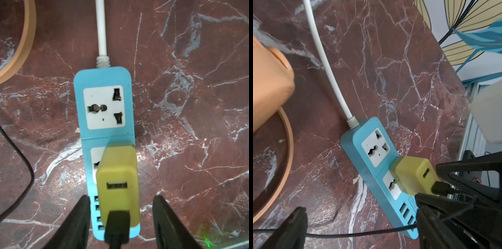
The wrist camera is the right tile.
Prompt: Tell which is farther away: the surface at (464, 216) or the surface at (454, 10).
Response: surface at (454, 10)

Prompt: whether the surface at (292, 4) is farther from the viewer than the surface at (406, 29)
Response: No.

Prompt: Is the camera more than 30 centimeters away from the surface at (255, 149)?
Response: No.

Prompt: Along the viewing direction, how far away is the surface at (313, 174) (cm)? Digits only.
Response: 17.6

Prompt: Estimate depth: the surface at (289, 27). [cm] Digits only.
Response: 17.9

